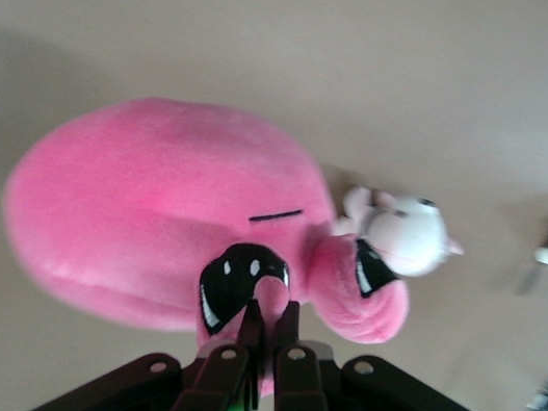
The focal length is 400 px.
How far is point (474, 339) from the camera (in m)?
1.039
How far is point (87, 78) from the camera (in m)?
0.438
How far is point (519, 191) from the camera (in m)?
0.863
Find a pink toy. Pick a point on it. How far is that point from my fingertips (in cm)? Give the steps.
Where the fingertips would meet: pixel (272, 339), depth ~ 16.4 cm
Pink toy: pixel (159, 212), depth ~ 17.5 cm
Forward = object depth - fingertip depth = 17.5 - 16.4 = 1.1 cm
Right of the fingertips ~ -5.0 cm
Down from the fingertips ~ -5.1 cm
Straight-line distance = sqrt(forward**2 + right**2 + down**2) = sqrt(1.1**2 + (-5.0)**2 + (-5.1)**2) = 7.2 cm
